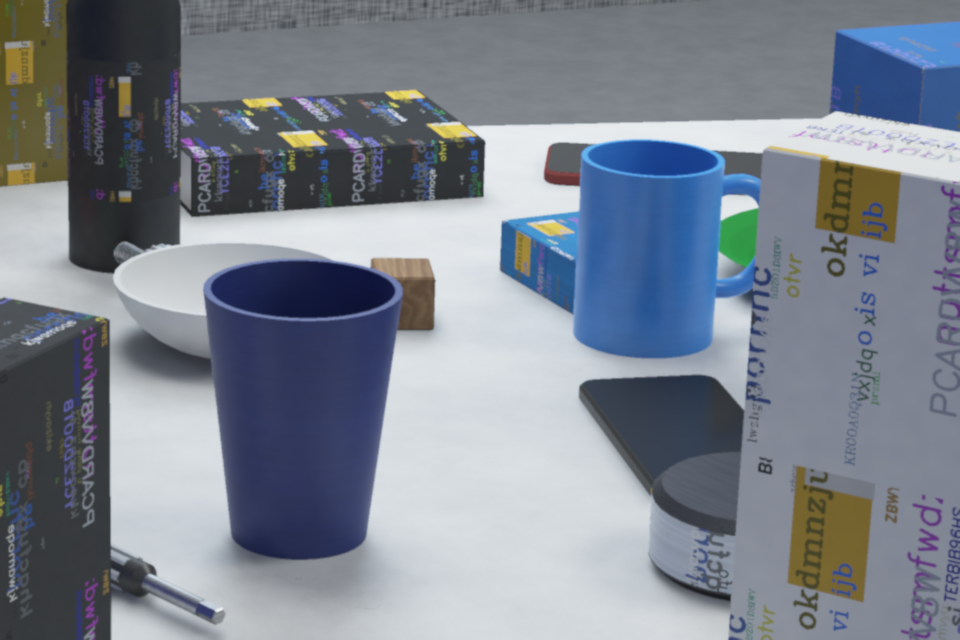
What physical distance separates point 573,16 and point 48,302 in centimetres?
378.5

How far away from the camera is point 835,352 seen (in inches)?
39.16

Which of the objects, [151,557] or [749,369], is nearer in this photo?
[749,369]

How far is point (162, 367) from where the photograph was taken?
4.527 feet

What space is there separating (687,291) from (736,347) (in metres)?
0.047

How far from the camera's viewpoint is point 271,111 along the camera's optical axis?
1.710 metres

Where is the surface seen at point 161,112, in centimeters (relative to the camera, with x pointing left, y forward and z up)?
(16.7, 149.6, 10.9)

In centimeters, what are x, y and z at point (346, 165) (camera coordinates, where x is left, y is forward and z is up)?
(7.7, 164.0, 8.9)

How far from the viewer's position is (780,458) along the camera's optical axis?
1.017 m

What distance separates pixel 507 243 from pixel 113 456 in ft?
1.090

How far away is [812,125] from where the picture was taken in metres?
1.019

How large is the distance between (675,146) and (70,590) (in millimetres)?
600

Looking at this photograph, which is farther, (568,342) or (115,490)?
(568,342)

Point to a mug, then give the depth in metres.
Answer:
[652, 247], 1.399 metres

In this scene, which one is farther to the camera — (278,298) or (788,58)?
(788,58)

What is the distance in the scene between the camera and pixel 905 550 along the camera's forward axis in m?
1.001

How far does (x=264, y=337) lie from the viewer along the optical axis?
1.127 metres

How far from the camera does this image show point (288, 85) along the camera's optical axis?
4634mm
